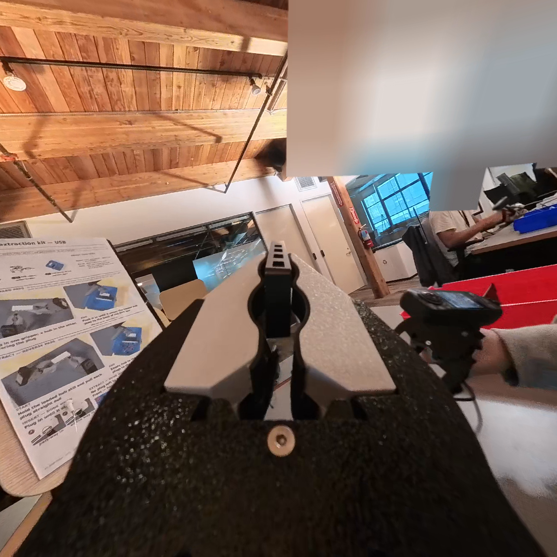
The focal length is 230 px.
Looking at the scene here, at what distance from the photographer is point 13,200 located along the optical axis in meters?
3.10

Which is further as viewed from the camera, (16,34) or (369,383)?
(16,34)

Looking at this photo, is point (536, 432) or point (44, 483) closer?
point (536, 432)

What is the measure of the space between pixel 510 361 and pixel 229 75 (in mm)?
3653

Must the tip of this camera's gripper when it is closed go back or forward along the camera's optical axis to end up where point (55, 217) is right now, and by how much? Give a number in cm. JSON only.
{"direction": "forward", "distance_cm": 316.5}

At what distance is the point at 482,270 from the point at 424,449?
2.43 m

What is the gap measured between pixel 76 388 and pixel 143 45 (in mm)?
3024

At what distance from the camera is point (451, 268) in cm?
201.7

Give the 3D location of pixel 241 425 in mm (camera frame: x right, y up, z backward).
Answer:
(-8, -33, -52)

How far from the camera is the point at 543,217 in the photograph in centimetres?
142.6

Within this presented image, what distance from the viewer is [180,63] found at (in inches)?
95.05

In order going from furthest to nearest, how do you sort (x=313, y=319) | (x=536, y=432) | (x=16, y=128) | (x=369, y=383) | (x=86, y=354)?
1. (x=16, y=128)
2. (x=86, y=354)
3. (x=536, y=432)
4. (x=313, y=319)
5. (x=369, y=383)

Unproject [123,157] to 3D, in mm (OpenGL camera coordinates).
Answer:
(-2209, 1727, -3323)

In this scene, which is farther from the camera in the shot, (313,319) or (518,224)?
(518,224)

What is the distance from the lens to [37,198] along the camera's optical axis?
320.4cm

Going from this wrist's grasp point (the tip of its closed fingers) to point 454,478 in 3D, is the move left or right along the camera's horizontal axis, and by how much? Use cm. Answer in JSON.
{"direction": "right", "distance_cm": 3.5}

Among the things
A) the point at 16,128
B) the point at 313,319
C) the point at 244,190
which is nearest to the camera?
the point at 313,319

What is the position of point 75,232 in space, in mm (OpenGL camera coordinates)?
(-2941, 665, -3382)

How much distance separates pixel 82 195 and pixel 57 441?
4.23m

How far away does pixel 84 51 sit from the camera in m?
2.01

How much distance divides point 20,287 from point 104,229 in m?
3.85

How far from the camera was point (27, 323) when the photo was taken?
424 mm

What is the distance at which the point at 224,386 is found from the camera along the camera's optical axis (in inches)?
2.55

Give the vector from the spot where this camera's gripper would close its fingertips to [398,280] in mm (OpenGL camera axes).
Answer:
(2440, -59, -4591)

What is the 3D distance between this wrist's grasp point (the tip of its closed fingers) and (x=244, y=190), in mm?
4910

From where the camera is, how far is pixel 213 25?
192.7 centimetres

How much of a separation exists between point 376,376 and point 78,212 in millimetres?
4604
